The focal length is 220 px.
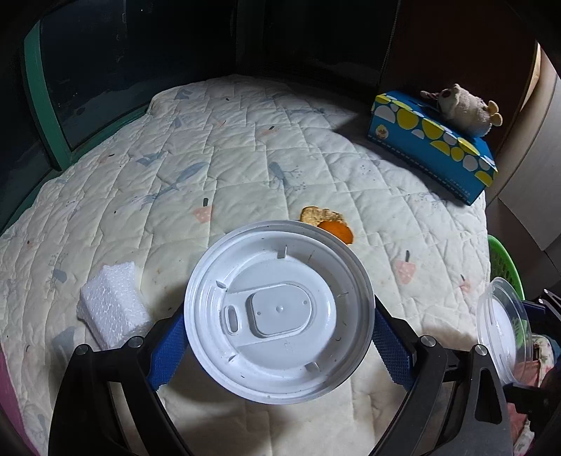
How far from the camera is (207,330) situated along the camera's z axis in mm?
95

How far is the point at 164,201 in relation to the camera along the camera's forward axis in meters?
0.22

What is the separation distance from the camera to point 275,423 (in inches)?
4.37

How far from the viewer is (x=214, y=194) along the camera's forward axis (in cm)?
22.9

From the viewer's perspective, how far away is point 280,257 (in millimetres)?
125

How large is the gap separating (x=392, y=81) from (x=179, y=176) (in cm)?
44.6

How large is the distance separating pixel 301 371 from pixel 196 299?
6.4 cm

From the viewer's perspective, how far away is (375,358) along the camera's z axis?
14.1cm

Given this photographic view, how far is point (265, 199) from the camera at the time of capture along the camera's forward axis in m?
0.23

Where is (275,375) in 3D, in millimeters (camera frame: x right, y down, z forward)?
(-2, 67, 91)

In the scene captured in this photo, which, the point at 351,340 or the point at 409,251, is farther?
the point at 409,251

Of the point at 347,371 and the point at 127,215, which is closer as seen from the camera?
the point at 347,371

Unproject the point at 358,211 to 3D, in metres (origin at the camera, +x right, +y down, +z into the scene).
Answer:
(0.087, -0.030, 0.227)

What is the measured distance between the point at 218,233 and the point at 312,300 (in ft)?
0.40

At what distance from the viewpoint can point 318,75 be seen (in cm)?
51.5

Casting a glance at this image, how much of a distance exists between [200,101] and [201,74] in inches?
7.47

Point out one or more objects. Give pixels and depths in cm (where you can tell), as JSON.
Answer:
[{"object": "quilt-covered desk", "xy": [228, 168], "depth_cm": 25.5}, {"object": "plush toy", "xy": [463, 109]}, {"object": "orange peel", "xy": [330, 223], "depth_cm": 18.6}, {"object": "blue tissue box", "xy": [431, 147], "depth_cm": 24.5}, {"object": "white lid", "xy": [277, 310], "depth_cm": 10.8}]

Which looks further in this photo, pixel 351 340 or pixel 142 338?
pixel 351 340
